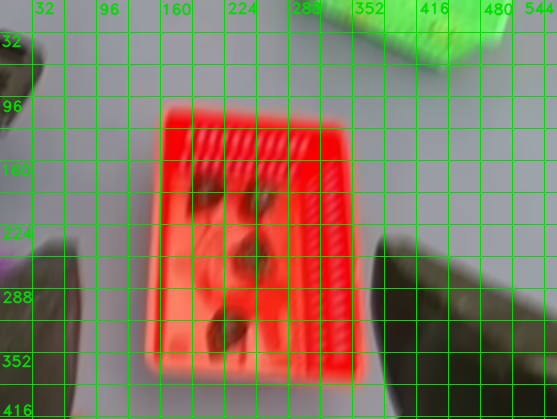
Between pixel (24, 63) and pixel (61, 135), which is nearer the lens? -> pixel (24, 63)
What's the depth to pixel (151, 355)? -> approx. 37.2cm
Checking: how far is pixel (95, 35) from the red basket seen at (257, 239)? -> approx. 18.6cm
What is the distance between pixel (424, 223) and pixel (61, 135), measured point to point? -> approx. 24.5cm
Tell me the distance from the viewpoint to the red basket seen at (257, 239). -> approx. 46.4cm
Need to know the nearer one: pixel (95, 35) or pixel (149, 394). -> pixel (149, 394)
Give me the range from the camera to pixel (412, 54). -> approx. 57.7cm
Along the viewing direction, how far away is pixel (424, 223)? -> approx. 51.8cm
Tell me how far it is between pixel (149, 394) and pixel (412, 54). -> approx. 31.8cm
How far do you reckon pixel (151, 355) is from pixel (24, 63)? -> approx. 16.5cm
